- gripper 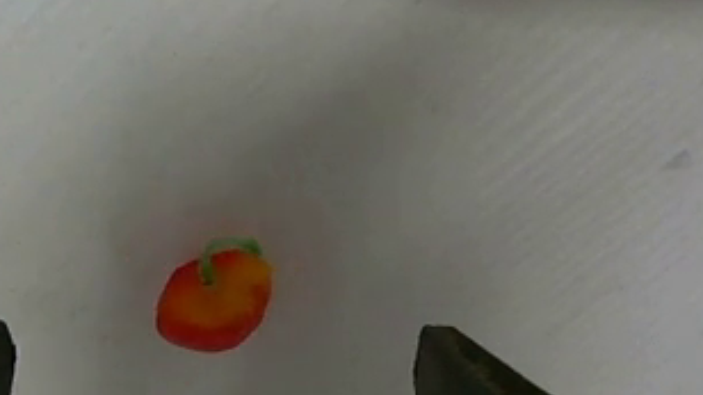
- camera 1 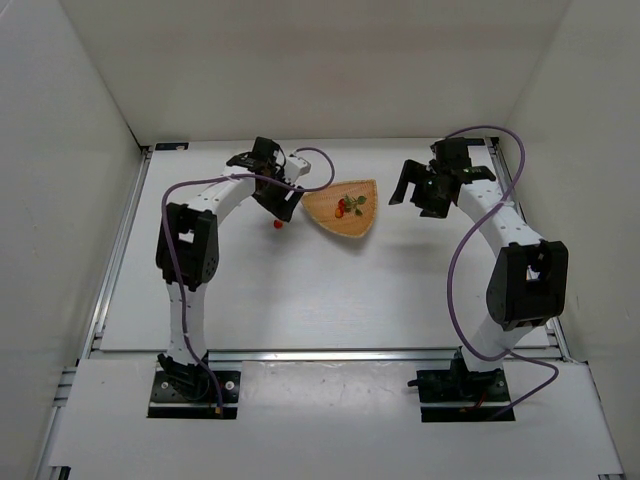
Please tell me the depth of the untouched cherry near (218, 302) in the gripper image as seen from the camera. 7.2 inches.
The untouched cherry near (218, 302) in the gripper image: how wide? 0.9 inches.
